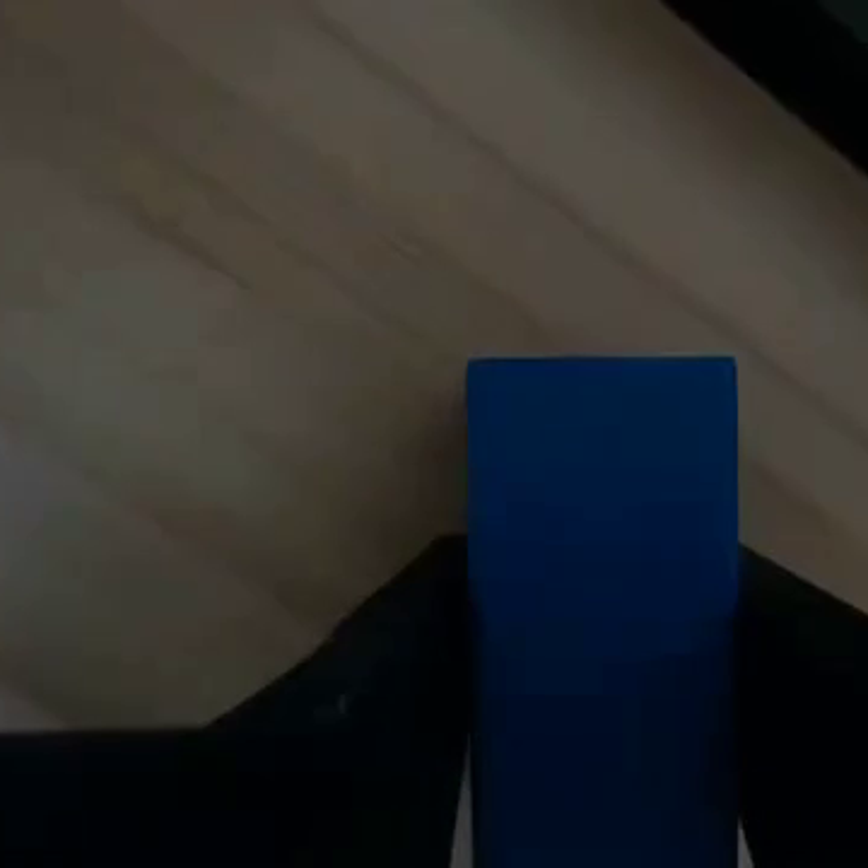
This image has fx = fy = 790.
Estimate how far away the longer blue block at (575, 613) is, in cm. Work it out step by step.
Real size: about 2.7 cm
Opposite edges: (476, 613), (731, 613)
Size in pixels = 731 - 476 = 255 px
Distance = focal length * real size / size in pixels = 790 * 2.7 / 255 = 8.4 cm
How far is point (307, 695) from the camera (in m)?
0.06
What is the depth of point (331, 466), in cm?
10.6
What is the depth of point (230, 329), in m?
0.10
